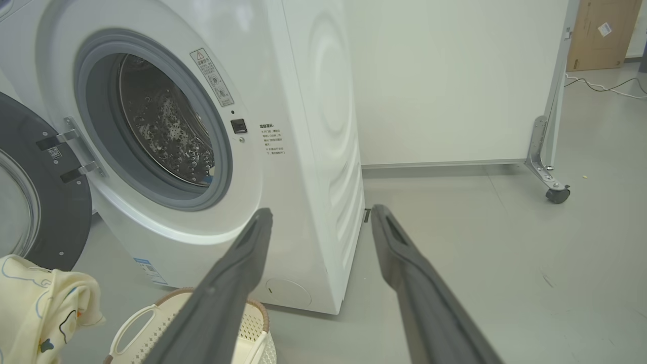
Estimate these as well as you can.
Ranking the spot at pixel x=370, y=25 and the spot at pixel x=327, y=78 by depth, the farther comes out as the spot at pixel x=370, y=25.
Of the pair the spot at pixel x=331, y=122 and the spot at pixel x=596, y=93, the one farther out is the spot at pixel x=596, y=93.
Along the camera's viewing axis, the spot at pixel x=540, y=258 is 63.0 cm out.
Of the spot at pixel x=139, y=114 and the spot at pixel x=51, y=176, the more distant from the viewpoint is the spot at pixel x=139, y=114.
The distance separating the spot at pixel x=51, y=176 and the spot at pixel x=540, y=258 is roughly 112.4 cm.
